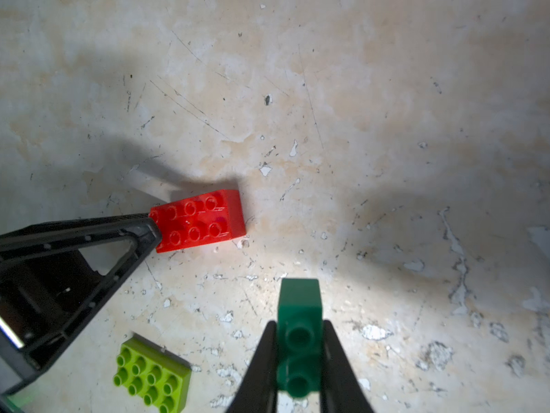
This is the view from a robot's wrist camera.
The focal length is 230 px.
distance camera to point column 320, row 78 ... 15 cm
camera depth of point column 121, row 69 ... 21 cm
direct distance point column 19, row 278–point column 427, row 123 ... 22 cm
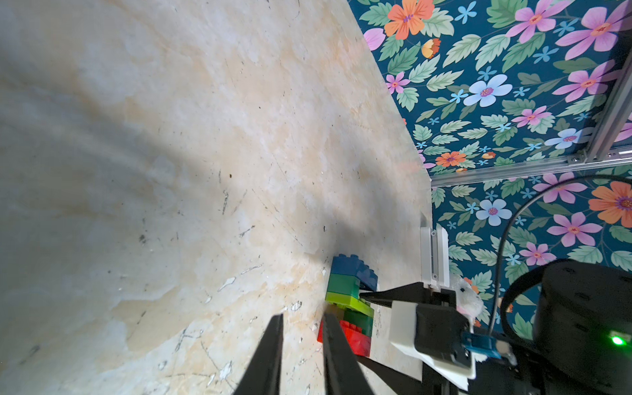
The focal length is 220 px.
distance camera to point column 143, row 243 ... 12 cm
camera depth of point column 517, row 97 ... 56 cm
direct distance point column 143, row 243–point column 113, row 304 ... 3 cm
